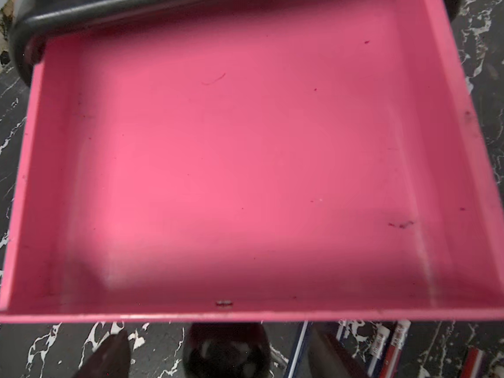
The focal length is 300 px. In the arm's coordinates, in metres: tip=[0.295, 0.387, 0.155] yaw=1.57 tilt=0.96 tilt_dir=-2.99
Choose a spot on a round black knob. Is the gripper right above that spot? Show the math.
Round black knob: at (225, 350)
Spot straight below the gripper: (222, 348)
Error right in the picture: about 0.001 m
Error up in the picture: about -0.001 m
Picture right, in the arm's axes = (cos(yaw), sin(yaw)) = (cos(1.57), sin(1.57)) = (0.001, 1.000)
Picture up, in the arm's axes = (-sin(yaw), cos(yaw)) = (-1.000, 0.001)
Move = error right * picture right + error up * picture up = 0.001 * (0.001, 1.000) + (-0.001) * (-1.000, 0.001) = (0.001, 0.001) m
Goal = tip + move = (0.295, 0.387) + (0.001, 0.001) = (0.296, 0.388) m
Distance to move = sqrt(0.001^2 + 0.001^2) = 0.001 m
Lined up (within 0.02 m)? 0.001 < 0.02, so yes
